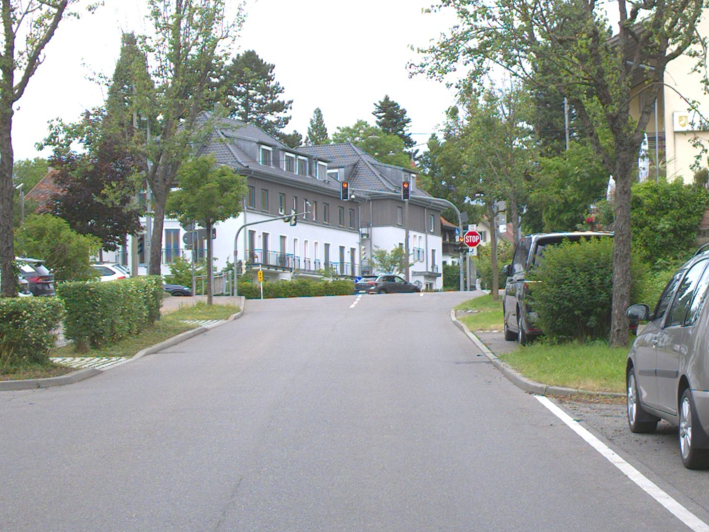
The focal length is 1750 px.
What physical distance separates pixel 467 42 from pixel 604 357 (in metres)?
5.32

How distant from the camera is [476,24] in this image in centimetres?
2299

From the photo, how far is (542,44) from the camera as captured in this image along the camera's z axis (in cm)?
2189

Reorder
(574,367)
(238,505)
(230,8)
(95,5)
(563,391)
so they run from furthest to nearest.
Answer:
(230,8) → (95,5) → (574,367) → (563,391) → (238,505)

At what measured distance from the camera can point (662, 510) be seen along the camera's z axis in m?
10.7

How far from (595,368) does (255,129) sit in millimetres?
18189

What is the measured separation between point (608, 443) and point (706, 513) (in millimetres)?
3916

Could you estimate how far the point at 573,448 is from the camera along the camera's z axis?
14.2m

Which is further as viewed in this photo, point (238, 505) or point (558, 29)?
point (558, 29)

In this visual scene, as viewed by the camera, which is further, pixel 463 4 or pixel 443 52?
pixel 443 52

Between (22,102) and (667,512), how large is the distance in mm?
13876

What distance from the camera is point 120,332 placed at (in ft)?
98.1

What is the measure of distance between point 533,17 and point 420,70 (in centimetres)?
227

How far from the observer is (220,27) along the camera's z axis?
37.8 m

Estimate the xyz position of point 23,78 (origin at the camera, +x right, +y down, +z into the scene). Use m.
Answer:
(-4.24, -2.39, 22.52)

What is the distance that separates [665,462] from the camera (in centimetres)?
1323

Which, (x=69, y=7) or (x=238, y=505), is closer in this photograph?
(x=238, y=505)

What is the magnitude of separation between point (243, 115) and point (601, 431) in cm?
2246

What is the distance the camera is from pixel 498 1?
23896 millimetres

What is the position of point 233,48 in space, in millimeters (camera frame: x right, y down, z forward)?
(-2615, -4658, 37878)

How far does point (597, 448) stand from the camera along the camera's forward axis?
14.1 metres

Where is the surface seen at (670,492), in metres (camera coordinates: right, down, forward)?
(2.09, 1.48, 11.53)

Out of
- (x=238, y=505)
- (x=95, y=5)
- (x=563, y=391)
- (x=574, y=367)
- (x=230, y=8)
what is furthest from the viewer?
(x=230, y=8)
